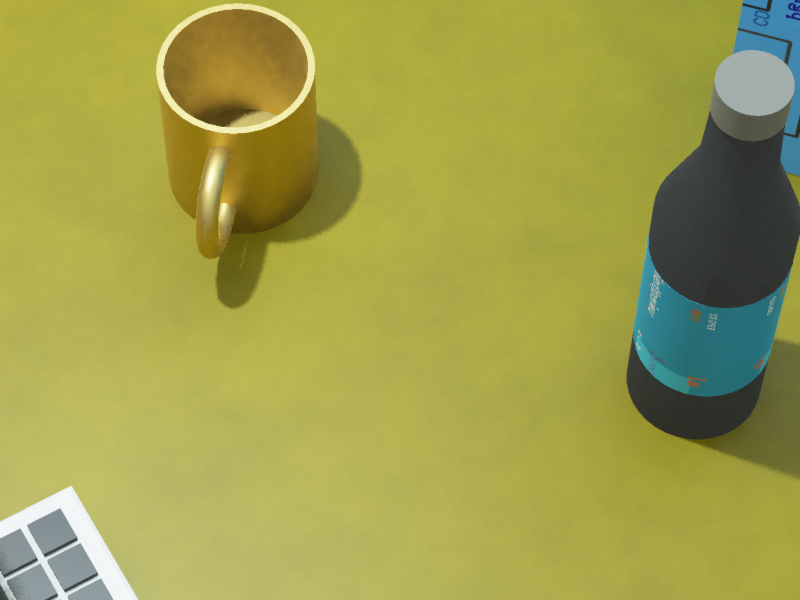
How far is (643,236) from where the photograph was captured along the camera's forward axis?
126.4 cm

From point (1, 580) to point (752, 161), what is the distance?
1.199 ft

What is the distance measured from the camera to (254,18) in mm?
1230

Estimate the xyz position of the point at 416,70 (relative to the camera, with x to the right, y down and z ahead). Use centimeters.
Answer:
(0.8, -11.0, 131.0)

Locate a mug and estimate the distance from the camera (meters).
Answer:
(235,90), 1.280 meters

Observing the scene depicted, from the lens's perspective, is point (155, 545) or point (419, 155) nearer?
point (155, 545)

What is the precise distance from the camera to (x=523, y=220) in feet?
4.159

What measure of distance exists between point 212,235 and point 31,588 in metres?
0.173

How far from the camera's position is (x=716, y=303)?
3.637ft

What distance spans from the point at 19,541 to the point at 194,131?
0.193 metres

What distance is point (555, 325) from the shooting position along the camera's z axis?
1.239 metres

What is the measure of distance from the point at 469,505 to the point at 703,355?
0.126 metres

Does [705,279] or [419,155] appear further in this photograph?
[419,155]

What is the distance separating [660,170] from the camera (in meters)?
1.282

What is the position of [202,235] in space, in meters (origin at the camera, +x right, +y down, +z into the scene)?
(-0.086, -0.028, 1.199)

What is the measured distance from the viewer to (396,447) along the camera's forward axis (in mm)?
1207

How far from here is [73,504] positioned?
1177 millimetres

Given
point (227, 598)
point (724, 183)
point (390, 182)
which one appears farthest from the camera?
point (390, 182)
